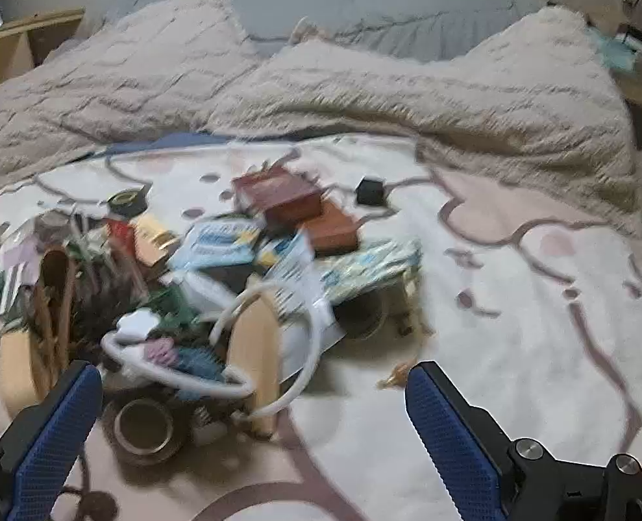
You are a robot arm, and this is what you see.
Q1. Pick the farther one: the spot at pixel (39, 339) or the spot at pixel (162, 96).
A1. spot at pixel (162, 96)

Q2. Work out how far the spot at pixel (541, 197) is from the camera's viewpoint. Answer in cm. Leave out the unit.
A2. 40.7

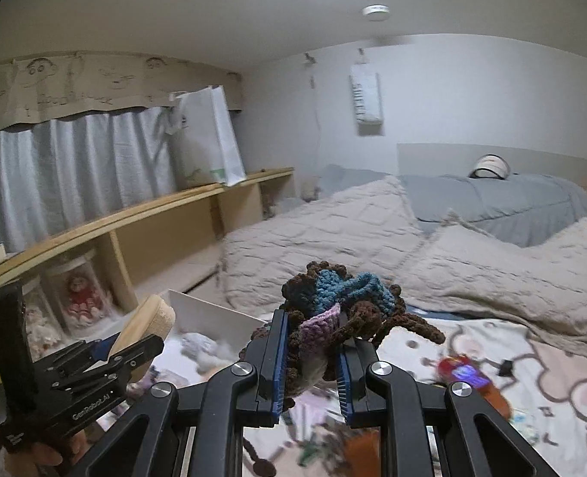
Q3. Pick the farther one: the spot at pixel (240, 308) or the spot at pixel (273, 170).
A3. spot at pixel (273, 170)

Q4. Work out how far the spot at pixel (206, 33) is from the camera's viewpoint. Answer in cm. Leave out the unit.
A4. 80.7

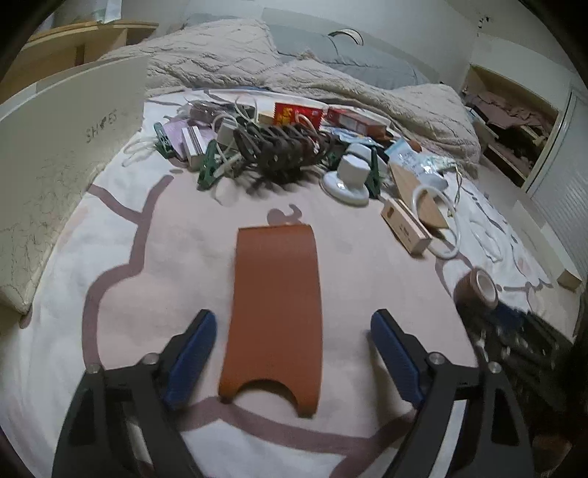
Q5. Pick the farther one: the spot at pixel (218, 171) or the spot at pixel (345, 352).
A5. spot at pixel (218, 171)

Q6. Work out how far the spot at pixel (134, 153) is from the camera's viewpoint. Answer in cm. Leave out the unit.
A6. 19.1

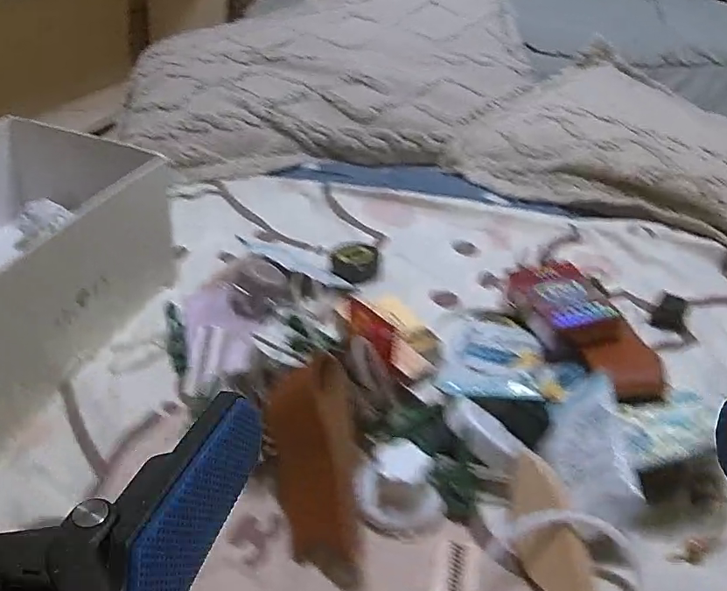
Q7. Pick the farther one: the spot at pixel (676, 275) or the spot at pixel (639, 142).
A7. spot at pixel (639, 142)

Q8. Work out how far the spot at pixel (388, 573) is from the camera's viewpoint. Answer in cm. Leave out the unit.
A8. 25.2

